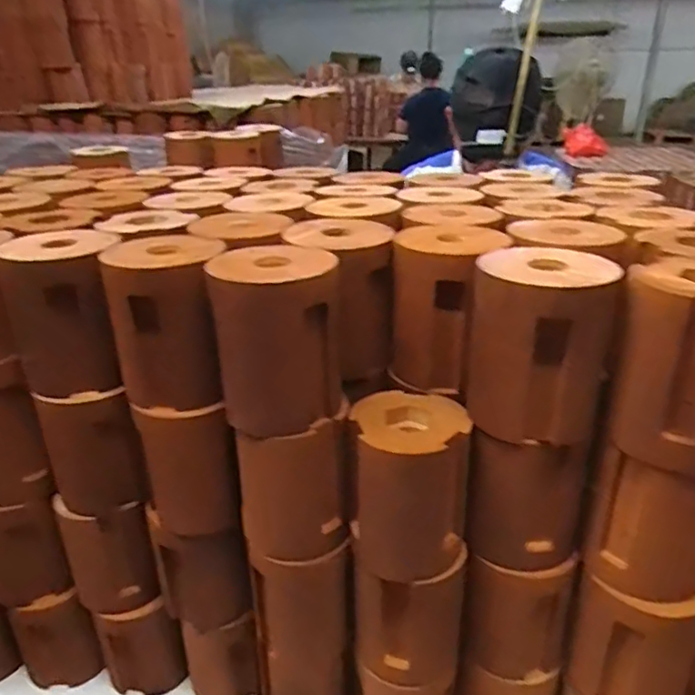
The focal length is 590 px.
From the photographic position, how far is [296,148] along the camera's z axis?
158.8cm

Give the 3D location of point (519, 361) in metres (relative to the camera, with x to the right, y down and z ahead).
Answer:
(0.097, 0.008, 0.332)

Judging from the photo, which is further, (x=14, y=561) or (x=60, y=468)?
(x=14, y=561)

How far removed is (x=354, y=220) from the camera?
447 millimetres

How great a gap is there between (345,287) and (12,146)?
52.62 inches

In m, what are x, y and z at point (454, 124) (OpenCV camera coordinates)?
(0.204, -0.426, 1.129)

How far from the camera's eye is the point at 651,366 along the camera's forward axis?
31.8 centimetres

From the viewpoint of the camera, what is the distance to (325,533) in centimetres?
40.1

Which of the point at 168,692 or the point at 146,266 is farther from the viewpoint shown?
the point at 168,692

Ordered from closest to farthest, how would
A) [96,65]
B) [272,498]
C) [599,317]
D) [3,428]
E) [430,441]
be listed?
[599,317] < [430,441] < [272,498] < [3,428] < [96,65]

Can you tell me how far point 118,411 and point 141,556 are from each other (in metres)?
0.138

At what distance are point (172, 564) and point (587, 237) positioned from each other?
1.249 feet

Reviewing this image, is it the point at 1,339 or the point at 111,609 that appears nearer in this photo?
the point at 1,339

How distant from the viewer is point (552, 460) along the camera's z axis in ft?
1.174

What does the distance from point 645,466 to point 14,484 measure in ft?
1.465

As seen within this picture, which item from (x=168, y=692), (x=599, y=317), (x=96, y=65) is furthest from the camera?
(x=96, y=65)

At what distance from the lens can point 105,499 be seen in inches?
17.39

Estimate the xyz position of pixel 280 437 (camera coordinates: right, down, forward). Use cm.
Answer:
(-4.1, 5.5, 36.4)

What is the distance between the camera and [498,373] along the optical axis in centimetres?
34.7

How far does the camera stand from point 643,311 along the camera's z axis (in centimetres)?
31.5

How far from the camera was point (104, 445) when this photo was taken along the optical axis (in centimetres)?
41.8

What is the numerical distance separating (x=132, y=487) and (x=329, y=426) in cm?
17.7

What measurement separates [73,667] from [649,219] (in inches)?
24.03
